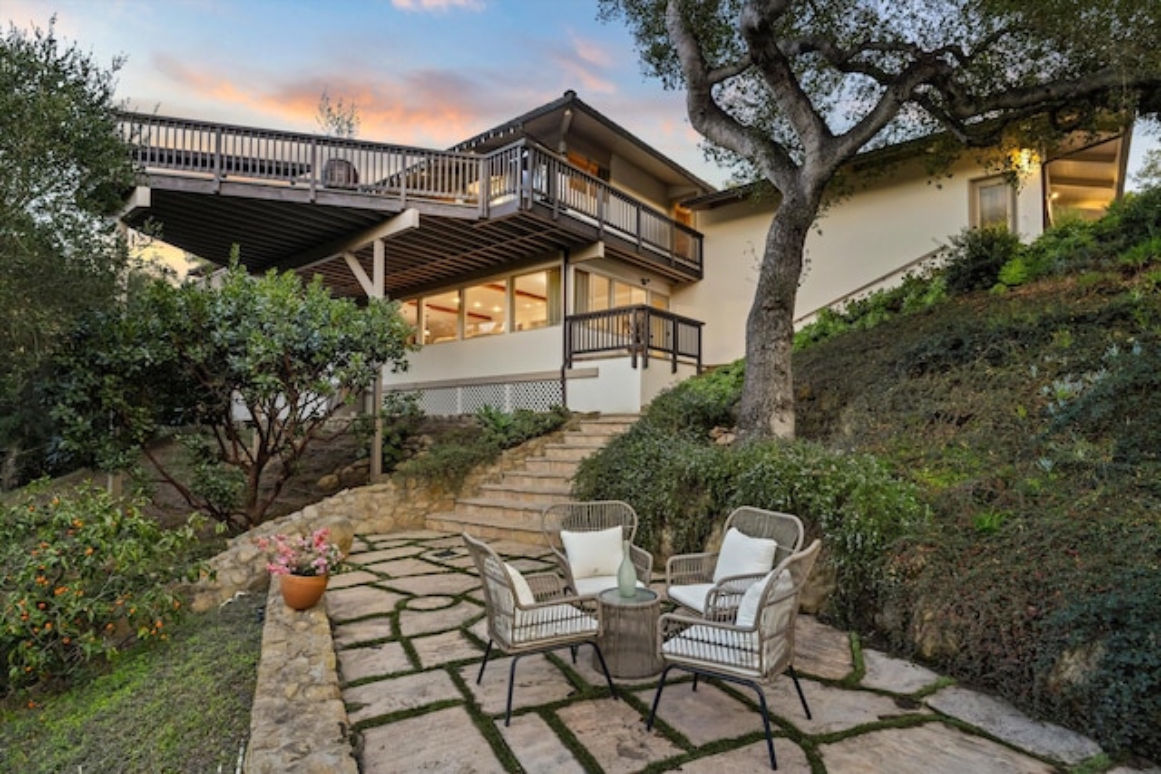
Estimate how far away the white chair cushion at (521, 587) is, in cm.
302.9
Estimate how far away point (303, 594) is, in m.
3.936
